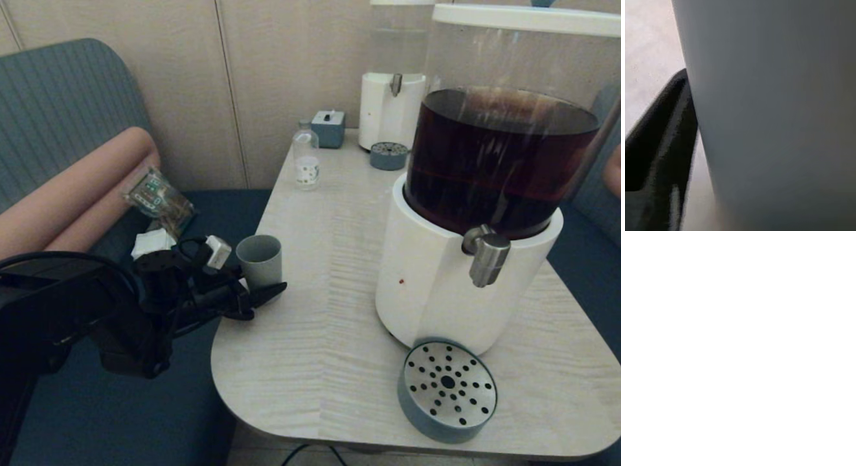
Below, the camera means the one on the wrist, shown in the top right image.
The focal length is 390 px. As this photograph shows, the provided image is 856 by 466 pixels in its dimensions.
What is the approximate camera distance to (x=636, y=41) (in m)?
0.18

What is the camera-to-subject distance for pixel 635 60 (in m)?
0.17

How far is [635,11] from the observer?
19.5 cm

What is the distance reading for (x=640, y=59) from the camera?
6.84 inches

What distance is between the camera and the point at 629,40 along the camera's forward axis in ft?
0.59
